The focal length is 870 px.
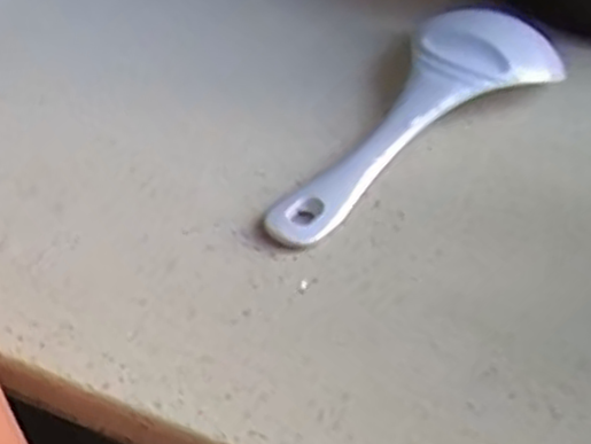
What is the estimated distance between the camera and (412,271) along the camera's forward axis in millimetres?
334

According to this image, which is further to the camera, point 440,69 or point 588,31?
point 588,31

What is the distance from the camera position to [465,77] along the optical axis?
0.41m

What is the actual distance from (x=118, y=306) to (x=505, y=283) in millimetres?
147

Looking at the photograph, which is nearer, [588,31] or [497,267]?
[497,267]

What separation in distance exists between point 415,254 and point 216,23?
417 mm

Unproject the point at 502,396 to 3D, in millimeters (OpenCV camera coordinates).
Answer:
(68, 57, 289)

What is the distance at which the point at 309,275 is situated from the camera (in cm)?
31.9

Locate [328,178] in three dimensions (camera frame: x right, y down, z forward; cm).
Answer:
(1.3, -1.7, 35.3)

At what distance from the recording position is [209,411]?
262mm

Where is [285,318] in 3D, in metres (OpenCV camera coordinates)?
(-0.004, 0.033, 0.300)

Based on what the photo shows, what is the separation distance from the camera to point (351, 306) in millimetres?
311

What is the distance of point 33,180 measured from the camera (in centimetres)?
34.0

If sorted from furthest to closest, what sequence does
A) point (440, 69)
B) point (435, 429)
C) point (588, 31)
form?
point (588, 31)
point (440, 69)
point (435, 429)

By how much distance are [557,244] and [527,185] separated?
0.143 ft

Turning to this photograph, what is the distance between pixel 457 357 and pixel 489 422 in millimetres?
30

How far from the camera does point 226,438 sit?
0.26m

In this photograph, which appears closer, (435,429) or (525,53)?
(435,429)

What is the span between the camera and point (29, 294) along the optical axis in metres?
0.29

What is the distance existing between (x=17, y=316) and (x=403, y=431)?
0.13 metres

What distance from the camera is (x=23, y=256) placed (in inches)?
11.81

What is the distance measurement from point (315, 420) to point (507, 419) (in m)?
0.06

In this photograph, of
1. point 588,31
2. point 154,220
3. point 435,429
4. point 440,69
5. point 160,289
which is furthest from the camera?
point 588,31
